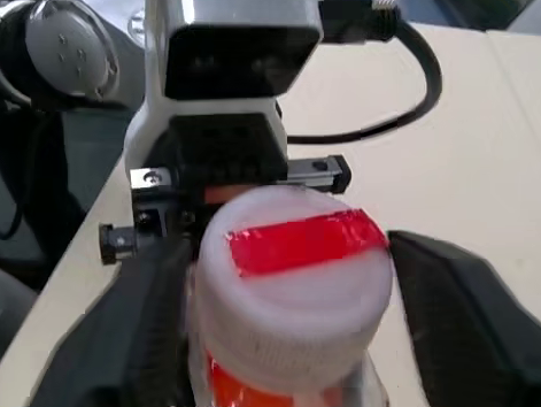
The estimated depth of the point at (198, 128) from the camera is 15.5 cm.
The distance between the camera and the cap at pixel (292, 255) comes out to 9.7 cm.
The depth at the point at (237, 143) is 15.6 cm.
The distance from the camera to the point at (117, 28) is 23.6 cm.
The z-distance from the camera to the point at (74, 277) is 29.3 cm.
